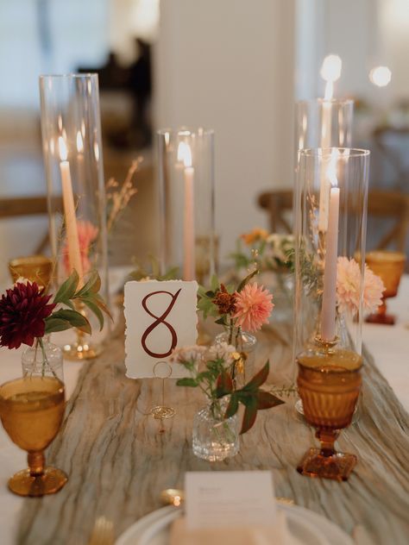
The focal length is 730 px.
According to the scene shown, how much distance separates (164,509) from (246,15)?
8.95 feet

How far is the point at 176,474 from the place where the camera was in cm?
97

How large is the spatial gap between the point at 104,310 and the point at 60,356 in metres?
0.11

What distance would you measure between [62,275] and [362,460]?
0.78 m

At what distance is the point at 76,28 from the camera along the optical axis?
7.77 meters

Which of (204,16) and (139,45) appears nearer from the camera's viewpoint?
(204,16)

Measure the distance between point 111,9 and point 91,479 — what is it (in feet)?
25.7

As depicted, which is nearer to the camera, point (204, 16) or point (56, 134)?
point (56, 134)

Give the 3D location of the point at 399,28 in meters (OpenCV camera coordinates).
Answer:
(2.33, -2.91, 8.70)

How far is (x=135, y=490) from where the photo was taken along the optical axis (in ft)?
3.06

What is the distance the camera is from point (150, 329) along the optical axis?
3.68ft

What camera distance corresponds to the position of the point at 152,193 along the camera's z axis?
6637mm

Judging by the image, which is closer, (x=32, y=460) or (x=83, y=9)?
(x=32, y=460)

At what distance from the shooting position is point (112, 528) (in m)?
0.85

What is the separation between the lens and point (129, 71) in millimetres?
7656

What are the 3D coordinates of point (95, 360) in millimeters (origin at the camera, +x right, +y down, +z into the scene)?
(-211, 169, 1408)

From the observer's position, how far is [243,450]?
1034 millimetres

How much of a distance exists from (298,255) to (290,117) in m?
2.31

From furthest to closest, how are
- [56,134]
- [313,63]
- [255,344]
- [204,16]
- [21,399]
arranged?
[313,63], [204,16], [56,134], [255,344], [21,399]

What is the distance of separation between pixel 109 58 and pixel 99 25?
0.50 m

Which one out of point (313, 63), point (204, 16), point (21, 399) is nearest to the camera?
point (21, 399)

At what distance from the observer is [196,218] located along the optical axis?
155 cm

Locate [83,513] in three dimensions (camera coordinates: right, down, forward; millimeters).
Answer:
(-147, 293, 884)
